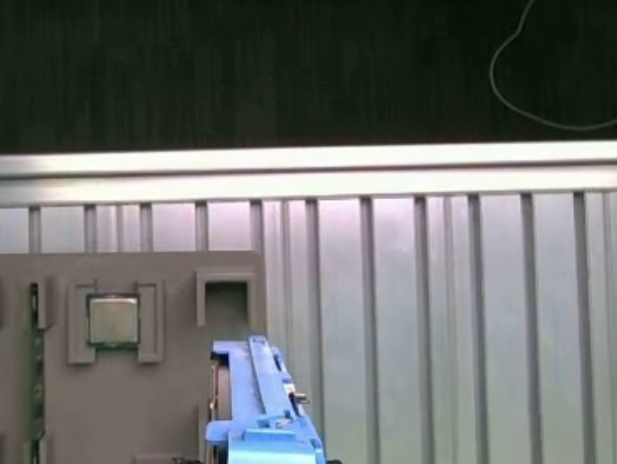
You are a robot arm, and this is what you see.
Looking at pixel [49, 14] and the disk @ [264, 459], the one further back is pixel [49, 14].
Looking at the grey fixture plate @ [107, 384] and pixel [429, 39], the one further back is pixel [429, 39].
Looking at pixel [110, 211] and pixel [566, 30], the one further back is pixel [566, 30].
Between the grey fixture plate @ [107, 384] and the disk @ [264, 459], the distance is 35 cm.
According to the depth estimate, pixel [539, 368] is 51 cm from the camera.
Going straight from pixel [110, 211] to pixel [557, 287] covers 33 cm.
